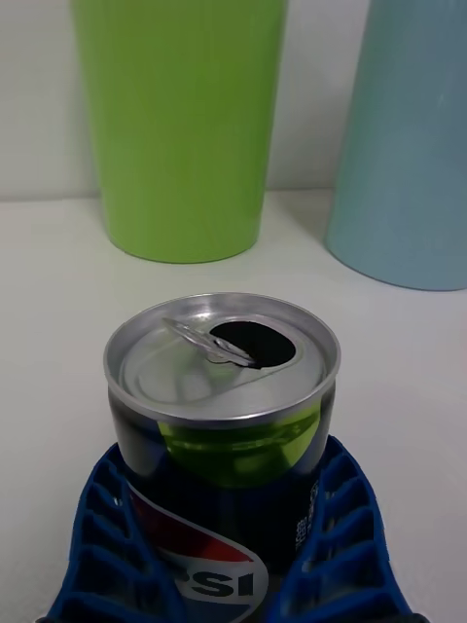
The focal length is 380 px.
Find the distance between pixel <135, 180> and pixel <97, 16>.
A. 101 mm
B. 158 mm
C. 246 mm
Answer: A
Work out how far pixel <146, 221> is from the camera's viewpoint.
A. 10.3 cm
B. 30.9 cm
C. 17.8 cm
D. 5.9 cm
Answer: B
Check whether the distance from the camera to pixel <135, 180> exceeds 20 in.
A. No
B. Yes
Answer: A
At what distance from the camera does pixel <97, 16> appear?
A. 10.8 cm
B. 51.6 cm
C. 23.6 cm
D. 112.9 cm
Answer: C
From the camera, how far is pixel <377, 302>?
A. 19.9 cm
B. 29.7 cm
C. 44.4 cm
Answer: B
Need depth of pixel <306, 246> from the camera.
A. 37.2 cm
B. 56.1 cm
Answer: A
